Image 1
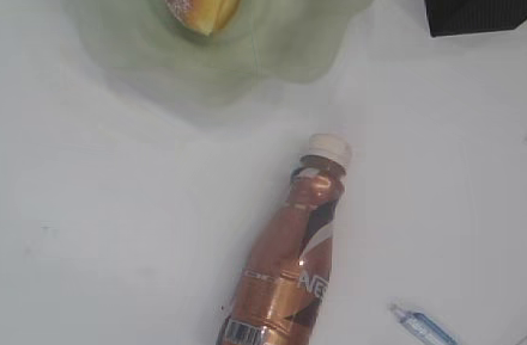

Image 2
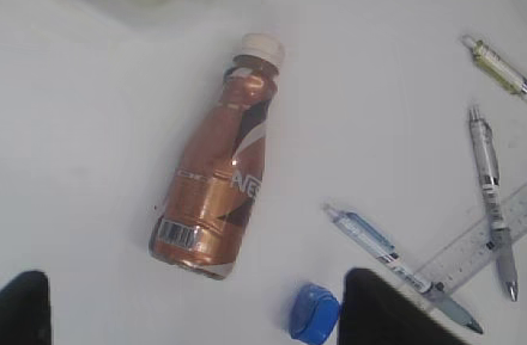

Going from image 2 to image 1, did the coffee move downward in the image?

yes

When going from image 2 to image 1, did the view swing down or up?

up

